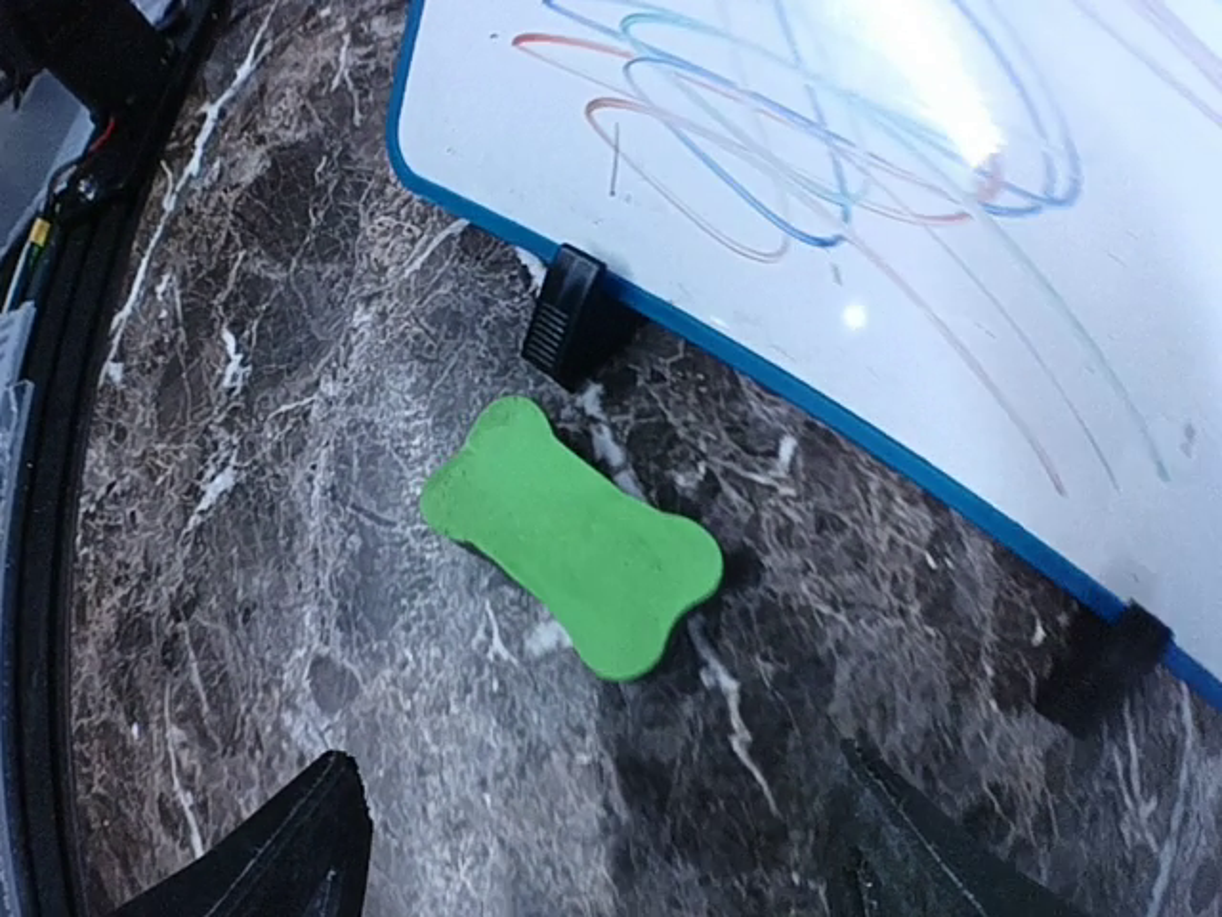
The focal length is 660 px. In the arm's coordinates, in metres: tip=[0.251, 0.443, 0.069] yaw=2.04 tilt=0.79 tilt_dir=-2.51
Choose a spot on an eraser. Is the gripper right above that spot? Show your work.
Eraser: pixel (573, 539)
Spot straight below the gripper: (635, 753)
Gap right in the picture ≈ -0.011 m
Gap up in the picture ≈ 0.049 m
Picture right, in the arm's axes = (cos(yaw), sin(yaw)) = (cos(2.04), sin(2.04)) = (-0.452, 0.892)
Picture up, in the arm's axes = (-sin(yaw), cos(yaw)) = (-0.892, -0.452)
Move = gap right * picture right + gap up * picture up = -0.011 * (-0.452, 0.892) + 0.049 * (-0.892, -0.452) = (-0.039, -0.032) m
Goal = tip + move = (0.251, 0.443) + (-0.039, -0.032) = (0.212, 0.411) m
Length of the move = sqrt((-0.039)^2 + (-0.032)^2) = 0.050 m
Lined up (within 0.02 m)? 0.050 >= 0.02, so no
